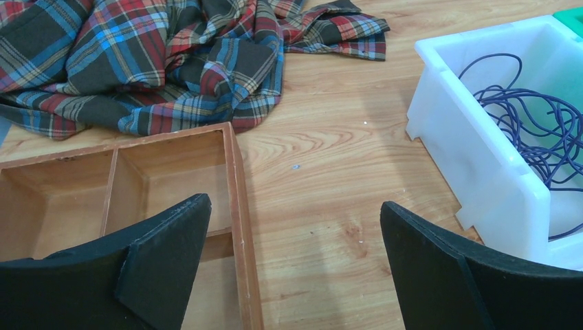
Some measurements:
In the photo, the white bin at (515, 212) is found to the right of the gripper.
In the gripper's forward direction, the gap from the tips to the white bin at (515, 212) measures 0.011 meters.
